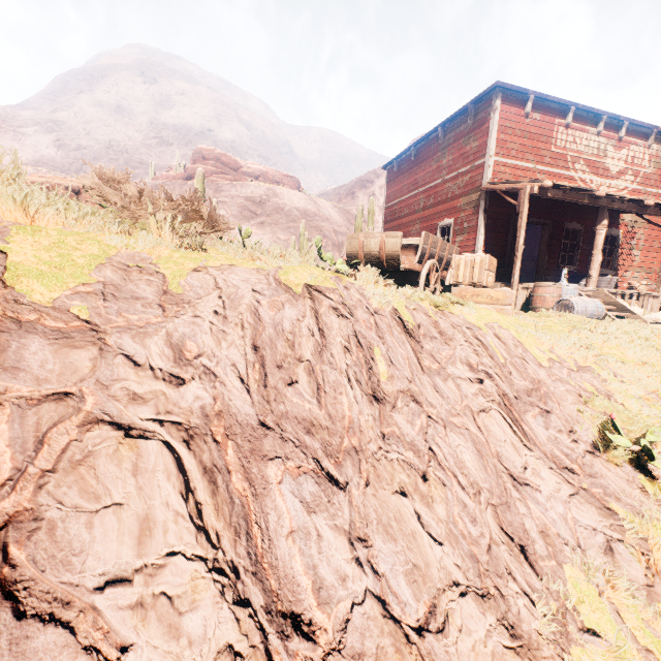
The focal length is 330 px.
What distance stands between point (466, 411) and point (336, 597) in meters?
2.12

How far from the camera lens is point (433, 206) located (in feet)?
45.5

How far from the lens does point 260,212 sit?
3856cm

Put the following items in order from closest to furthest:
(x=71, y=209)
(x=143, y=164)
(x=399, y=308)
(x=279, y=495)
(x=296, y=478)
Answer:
1. (x=279, y=495)
2. (x=296, y=478)
3. (x=71, y=209)
4. (x=399, y=308)
5. (x=143, y=164)

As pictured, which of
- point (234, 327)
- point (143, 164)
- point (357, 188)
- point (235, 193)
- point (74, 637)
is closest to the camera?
point (74, 637)

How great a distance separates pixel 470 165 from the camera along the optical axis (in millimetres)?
11688

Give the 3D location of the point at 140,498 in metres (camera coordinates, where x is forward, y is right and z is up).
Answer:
(1.28, -0.73, -0.65)

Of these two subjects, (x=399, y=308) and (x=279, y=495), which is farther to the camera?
(x=399, y=308)

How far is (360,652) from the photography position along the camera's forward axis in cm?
139

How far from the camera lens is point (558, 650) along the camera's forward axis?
1.89m

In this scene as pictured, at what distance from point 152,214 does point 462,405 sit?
326 centimetres

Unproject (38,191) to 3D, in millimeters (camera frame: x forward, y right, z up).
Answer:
(2562, -2262, 1077)

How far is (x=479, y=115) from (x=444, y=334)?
11.0 m

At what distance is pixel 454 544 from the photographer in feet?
6.89

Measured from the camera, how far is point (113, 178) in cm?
294

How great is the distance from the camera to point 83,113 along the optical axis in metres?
70.9

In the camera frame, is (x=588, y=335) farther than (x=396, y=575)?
Yes

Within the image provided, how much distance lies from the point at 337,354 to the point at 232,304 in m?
0.88

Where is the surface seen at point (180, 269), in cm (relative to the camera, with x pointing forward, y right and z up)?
(244, -111, 45)

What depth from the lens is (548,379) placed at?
4.18 metres

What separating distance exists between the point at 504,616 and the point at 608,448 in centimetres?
238

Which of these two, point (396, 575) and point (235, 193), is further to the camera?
point (235, 193)

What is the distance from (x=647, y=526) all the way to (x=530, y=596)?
1543 millimetres
